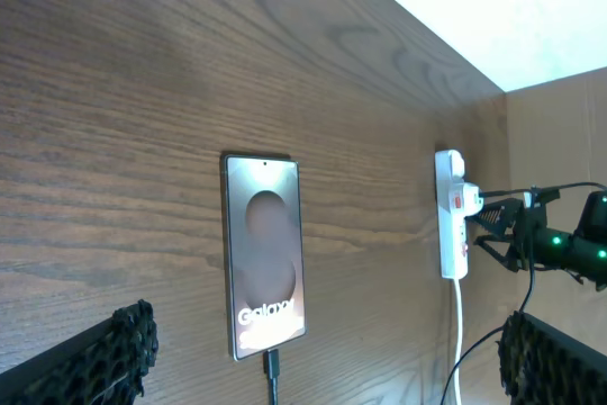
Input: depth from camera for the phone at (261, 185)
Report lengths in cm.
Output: about 30.9 cm
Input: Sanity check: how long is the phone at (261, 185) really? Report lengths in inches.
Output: about 6.3 in
